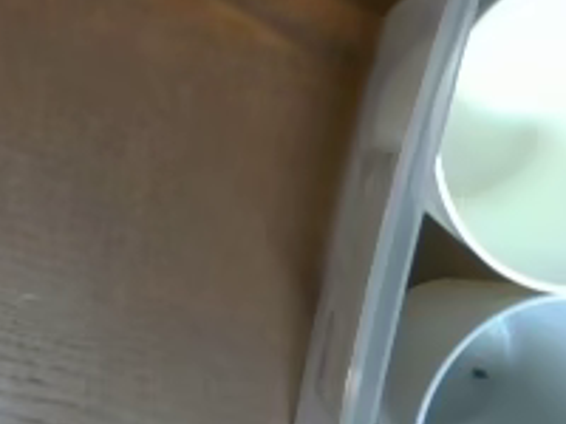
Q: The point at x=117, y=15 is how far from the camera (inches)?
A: 11.5 inches.
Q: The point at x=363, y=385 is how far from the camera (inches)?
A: 8.6 inches.
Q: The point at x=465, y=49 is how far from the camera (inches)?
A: 8.5 inches.
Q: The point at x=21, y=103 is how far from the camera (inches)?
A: 11.3 inches.
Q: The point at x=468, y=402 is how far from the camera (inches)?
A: 12.6 inches.
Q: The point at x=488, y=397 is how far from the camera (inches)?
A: 12.6 inches.
